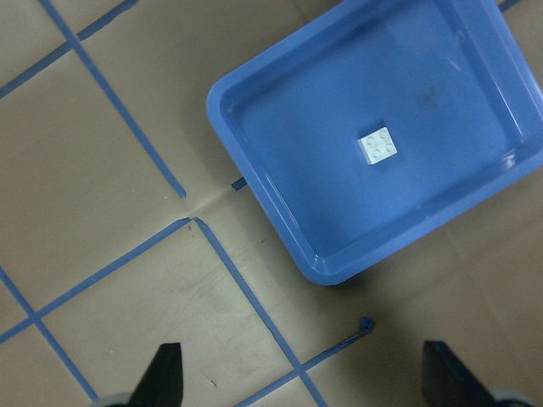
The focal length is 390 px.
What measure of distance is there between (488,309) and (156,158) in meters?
0.450

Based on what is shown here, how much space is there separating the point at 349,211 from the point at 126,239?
271 millimetres

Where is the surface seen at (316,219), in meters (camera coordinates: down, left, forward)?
(0.017, -0.052, 0.476)

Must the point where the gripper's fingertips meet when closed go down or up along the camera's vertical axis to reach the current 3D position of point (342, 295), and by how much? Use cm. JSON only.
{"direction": "down", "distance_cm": 5.5}

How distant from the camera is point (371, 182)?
0.472 m

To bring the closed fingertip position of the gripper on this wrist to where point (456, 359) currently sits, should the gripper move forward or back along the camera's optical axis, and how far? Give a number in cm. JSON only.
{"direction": "back", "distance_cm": 3.2}

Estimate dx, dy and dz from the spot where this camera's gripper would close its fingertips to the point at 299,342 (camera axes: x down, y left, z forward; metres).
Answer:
(0.115, -0.021, 0.334)

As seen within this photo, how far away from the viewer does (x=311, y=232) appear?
0.478m

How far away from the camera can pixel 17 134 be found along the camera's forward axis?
460mm

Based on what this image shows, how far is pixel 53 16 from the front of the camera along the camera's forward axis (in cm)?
44.6

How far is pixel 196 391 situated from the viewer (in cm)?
49.9

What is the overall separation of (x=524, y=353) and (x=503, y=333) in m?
0.040

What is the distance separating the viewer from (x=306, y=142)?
46.5cm

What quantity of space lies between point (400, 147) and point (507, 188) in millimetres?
142

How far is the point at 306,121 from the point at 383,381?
34.2cm

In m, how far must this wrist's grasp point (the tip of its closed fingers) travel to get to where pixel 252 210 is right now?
0.321

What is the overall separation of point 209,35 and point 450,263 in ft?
1.302

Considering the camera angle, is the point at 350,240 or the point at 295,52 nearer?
the point at 295,52

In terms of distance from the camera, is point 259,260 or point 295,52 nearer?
point 295,52

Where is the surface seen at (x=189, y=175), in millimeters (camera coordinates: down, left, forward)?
(-35, 100, 469)

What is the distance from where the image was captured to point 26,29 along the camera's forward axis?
44.7cm

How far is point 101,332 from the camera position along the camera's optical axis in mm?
488

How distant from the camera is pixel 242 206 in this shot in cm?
47.4

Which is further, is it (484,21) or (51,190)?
(51,190)

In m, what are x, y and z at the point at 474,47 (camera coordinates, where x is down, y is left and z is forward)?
(-0.184, -0.234, 0.457)
